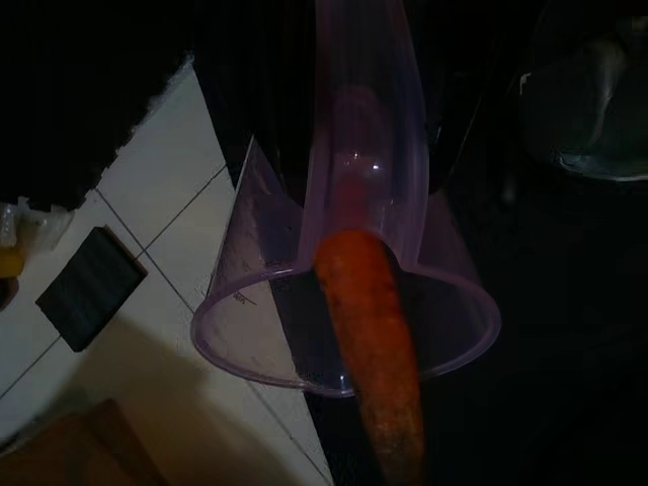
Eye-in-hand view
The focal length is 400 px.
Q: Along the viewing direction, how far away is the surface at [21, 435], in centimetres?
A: 88.3
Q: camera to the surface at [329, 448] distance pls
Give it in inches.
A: 28.4
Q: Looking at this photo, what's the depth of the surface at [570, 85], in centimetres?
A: 34.1
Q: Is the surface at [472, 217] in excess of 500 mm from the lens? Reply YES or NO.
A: YES
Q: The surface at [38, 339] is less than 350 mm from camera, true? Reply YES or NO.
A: NO
